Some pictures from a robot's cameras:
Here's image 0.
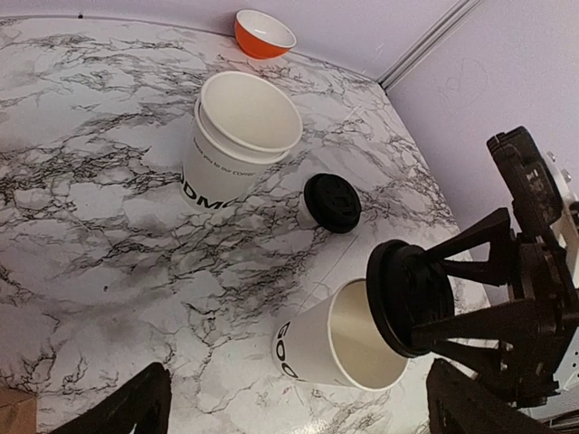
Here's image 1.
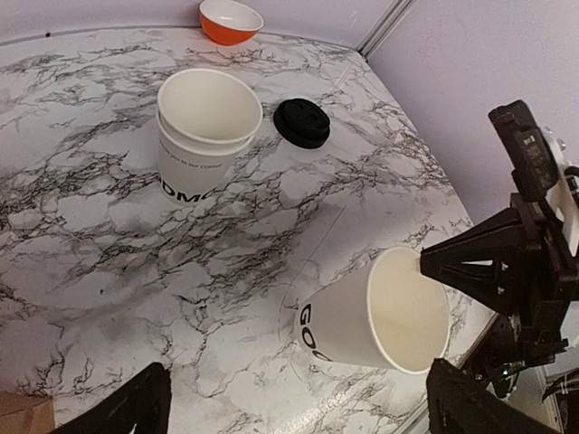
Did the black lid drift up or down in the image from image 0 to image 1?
up
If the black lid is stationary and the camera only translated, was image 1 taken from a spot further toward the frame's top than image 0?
no
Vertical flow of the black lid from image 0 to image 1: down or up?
up
